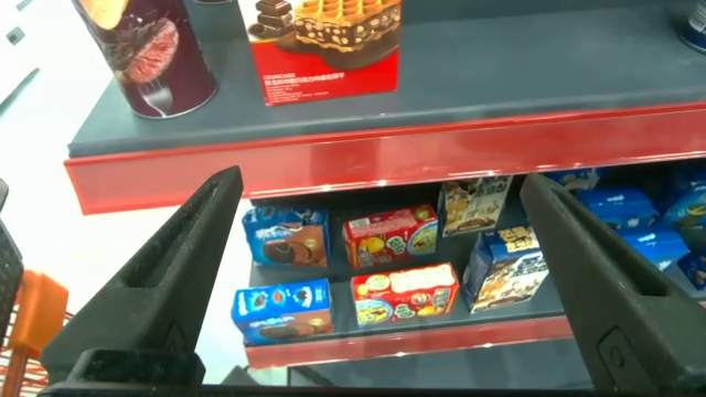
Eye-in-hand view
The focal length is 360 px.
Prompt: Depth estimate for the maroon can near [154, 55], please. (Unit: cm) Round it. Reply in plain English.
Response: I'd say 21 cm.

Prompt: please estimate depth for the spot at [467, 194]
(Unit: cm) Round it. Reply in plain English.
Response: The spot at [467, 194] sits about 55 cm away.

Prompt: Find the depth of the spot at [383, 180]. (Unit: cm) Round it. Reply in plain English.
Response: It's 24 cm away.

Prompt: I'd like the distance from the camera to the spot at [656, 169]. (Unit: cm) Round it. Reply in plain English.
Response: It's 55 cm away.

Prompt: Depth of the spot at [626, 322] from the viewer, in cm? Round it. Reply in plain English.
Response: Roughly 8 cm.

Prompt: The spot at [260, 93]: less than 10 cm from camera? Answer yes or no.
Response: no

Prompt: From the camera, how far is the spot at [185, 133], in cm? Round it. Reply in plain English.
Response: 23 cm from the camera.

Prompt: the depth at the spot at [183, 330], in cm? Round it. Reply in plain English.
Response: That's 9 cm.

